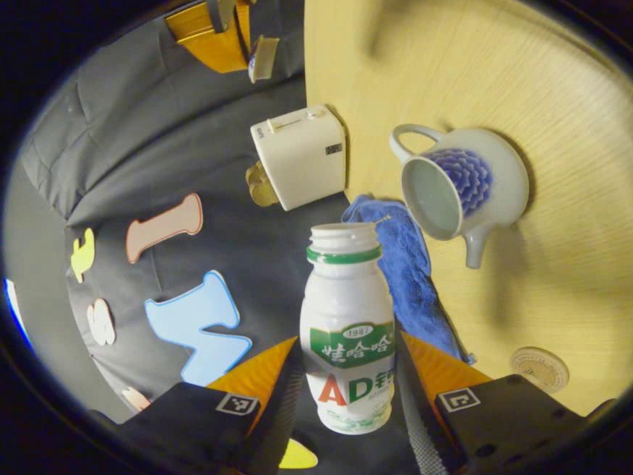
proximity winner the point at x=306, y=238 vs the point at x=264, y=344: The point at x=264, y=344.
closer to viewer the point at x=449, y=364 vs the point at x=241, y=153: The point at x=449, y=364.
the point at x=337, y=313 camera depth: 3.9 inches.
